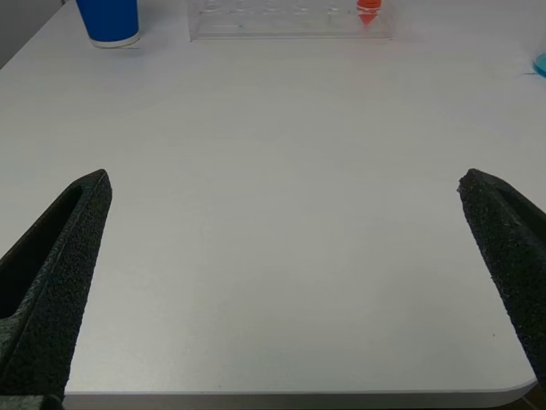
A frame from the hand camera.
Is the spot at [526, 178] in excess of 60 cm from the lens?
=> no
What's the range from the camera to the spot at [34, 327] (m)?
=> 0.075 m
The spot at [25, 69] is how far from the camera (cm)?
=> 46.4 cm
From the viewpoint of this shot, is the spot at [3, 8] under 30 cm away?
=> no
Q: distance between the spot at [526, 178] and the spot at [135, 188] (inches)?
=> 11.4 in
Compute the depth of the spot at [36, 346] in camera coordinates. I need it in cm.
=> 7.6 cm
